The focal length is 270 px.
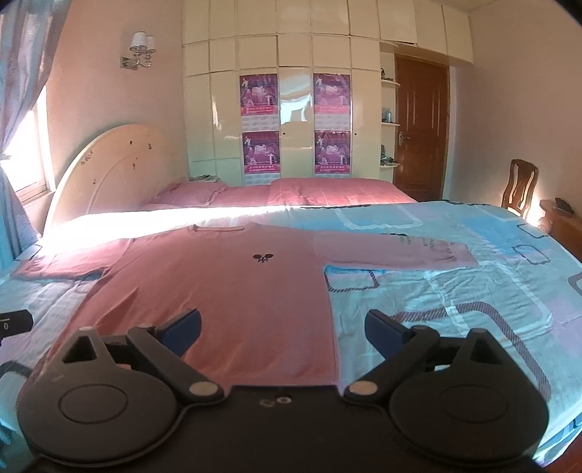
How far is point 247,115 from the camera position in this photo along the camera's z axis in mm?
2544

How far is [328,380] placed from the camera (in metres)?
0.28

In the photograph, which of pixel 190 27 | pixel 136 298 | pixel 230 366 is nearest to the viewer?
pixel 230 366

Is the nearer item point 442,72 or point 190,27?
point 190,27

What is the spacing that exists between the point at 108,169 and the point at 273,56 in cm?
198.1

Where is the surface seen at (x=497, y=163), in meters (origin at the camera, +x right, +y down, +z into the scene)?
(2.373, -0.968, 2.257)

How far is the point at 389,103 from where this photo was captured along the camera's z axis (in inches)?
109.52

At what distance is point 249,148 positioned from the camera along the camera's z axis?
8.871 ft

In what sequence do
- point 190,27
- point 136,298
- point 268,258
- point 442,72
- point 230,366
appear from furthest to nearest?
point 442,72, point 190,27, point 268,258, point 136,298, point 230,366

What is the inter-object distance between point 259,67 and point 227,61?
352 mm

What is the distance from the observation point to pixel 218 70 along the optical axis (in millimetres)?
2292

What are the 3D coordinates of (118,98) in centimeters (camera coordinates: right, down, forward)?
(-114.1, -102.2, 135.7)

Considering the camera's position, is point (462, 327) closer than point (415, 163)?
Yes

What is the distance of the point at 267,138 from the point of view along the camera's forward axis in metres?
2.66

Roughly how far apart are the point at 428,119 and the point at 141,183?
3.40 m

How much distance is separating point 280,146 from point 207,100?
93.2 cm

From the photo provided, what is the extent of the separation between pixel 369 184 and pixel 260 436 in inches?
87.15

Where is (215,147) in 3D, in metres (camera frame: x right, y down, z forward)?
(-0.762, -1.080, 2.666)

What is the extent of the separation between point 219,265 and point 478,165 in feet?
11.18

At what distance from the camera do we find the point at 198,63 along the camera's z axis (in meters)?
2.24

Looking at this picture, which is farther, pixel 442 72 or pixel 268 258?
pixel 442 72

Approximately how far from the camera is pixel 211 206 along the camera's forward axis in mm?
1801

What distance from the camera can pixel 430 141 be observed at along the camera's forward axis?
3.09 meters
